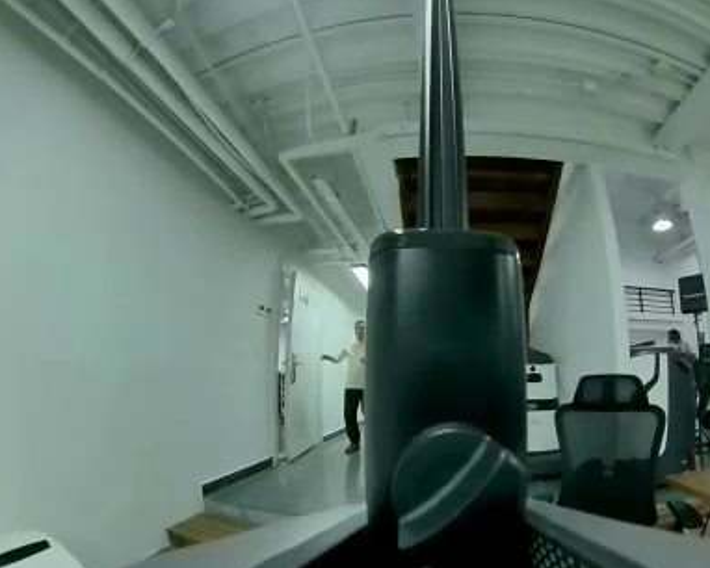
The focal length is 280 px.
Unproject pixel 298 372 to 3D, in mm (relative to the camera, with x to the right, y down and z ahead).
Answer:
(-648, 938, 3036)

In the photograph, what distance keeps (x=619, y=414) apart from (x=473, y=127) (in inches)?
69.17

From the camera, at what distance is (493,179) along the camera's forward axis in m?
1.991

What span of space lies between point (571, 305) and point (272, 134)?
2.560m

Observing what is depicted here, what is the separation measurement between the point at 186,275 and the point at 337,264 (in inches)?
78.74

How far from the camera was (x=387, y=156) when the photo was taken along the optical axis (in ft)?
6.308

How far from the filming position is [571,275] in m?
1.751

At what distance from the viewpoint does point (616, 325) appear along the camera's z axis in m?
1.144

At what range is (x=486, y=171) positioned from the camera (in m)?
1.931

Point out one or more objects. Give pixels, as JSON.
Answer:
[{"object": "post", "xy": [447, 359]}, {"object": "round knob", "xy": [458, 479]}]

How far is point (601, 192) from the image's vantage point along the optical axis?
1424 millimetres

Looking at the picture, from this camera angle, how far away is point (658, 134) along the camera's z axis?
120.0cm

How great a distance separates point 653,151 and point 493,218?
1319mm

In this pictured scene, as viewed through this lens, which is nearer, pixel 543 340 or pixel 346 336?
pixel 543 340

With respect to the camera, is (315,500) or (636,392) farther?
(315,500)

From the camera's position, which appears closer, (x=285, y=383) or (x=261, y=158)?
(x=261, y=158)

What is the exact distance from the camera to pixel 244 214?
2554mm

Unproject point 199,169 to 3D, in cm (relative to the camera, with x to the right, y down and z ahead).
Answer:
(-114.8, -86.1, 207.5)
